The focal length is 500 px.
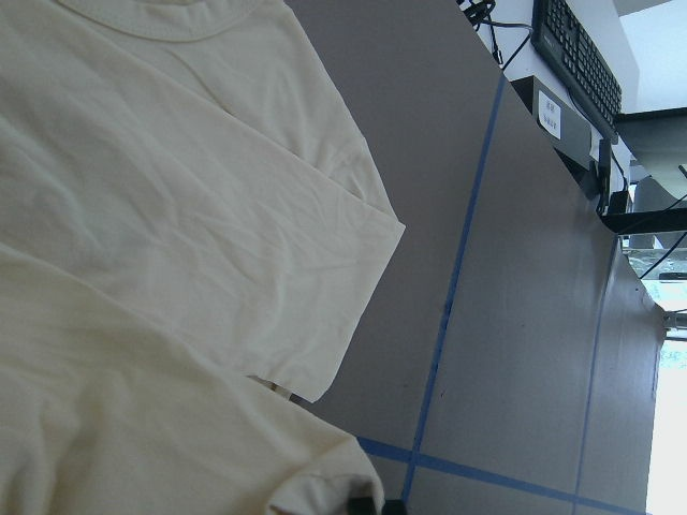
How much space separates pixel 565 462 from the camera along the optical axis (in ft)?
2.120

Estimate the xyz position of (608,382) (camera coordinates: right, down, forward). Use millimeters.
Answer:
(413, 191, 781)

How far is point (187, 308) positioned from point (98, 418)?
0.066 m

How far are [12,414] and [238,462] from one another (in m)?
0.094

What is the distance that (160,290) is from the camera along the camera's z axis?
25.0cm

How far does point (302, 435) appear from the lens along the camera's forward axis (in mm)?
235

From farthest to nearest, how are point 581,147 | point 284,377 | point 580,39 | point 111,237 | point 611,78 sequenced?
point 611,78, point 580,39, point 581,147, point 284,377, point 111,237

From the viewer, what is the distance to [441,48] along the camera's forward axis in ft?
1.480

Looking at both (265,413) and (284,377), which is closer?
(265,413)

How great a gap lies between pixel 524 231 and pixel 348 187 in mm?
297

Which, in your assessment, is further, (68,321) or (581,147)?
(581,147)

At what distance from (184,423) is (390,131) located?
26.7cm

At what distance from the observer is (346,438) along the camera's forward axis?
0.232m

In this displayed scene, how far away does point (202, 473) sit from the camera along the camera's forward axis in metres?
0.223

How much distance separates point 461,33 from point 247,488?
436 mm

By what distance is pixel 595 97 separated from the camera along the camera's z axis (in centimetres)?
101.7

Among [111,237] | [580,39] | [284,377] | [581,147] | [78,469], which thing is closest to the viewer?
[78,469]

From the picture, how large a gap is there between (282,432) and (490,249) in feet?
1.120

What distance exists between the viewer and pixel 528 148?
58.1cm

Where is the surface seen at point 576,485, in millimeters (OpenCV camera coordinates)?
(317, 306, 677)

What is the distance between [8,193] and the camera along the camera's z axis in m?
0.204

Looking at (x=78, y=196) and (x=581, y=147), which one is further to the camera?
(x=581, y=147)

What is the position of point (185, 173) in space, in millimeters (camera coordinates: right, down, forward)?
(-84, -46, 263)
